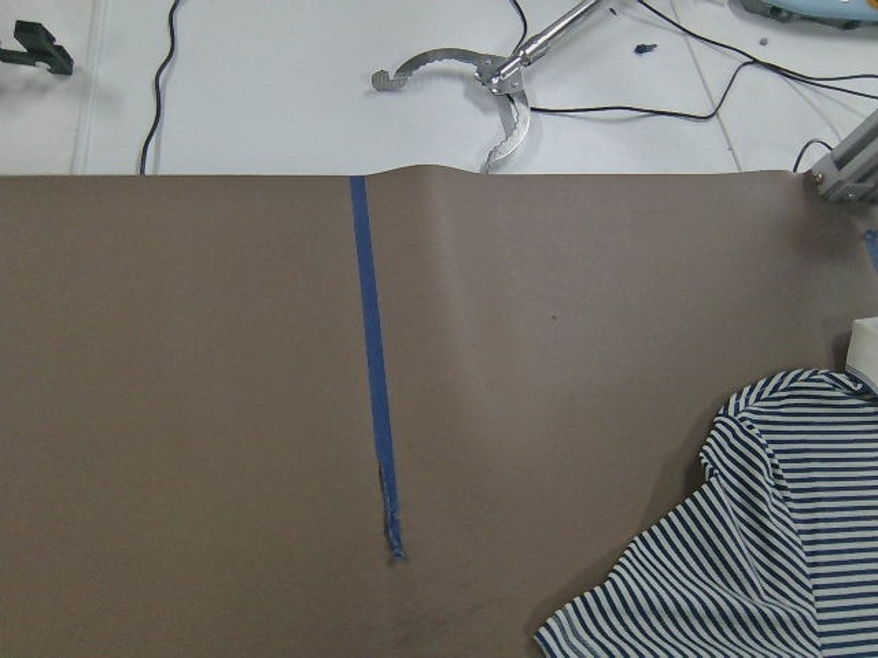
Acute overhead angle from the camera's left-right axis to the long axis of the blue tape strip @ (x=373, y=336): 82 degrees
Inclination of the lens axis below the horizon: 64 degrees
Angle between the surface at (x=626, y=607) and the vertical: 63 degrees
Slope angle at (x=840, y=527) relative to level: 2 degrees
